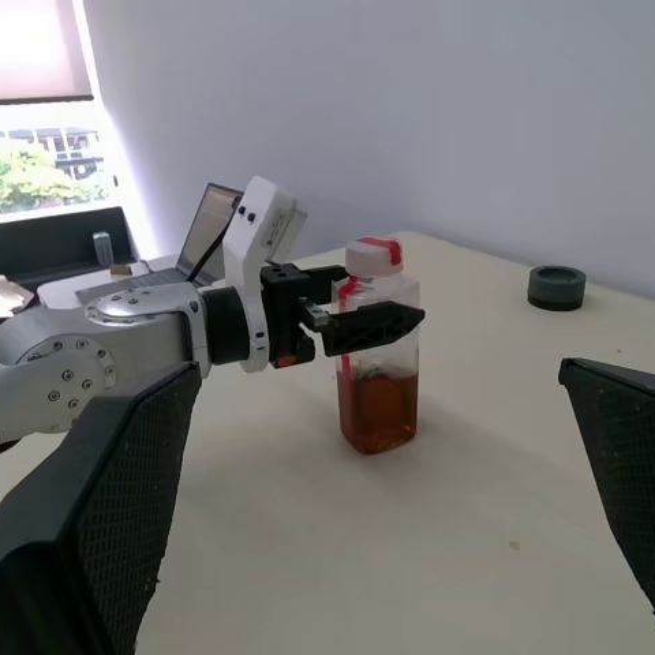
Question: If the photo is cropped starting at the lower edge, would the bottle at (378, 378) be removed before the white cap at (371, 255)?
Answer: yes

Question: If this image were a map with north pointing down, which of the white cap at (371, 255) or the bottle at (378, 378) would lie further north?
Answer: the bottle

